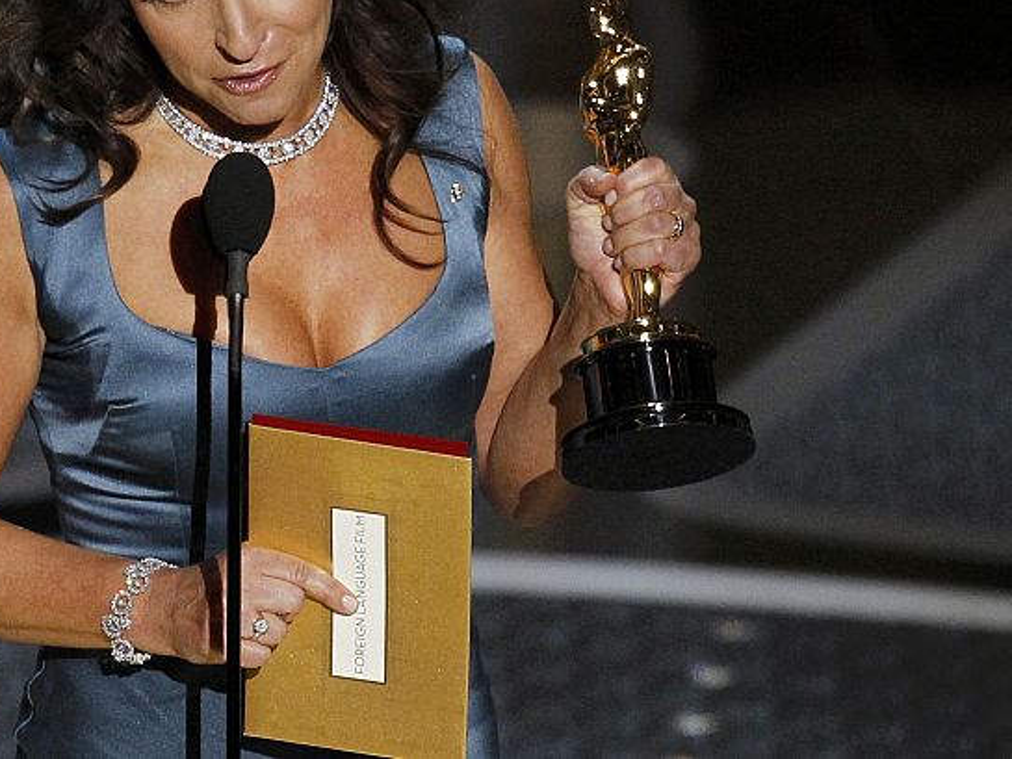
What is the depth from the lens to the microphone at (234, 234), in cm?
1223.1
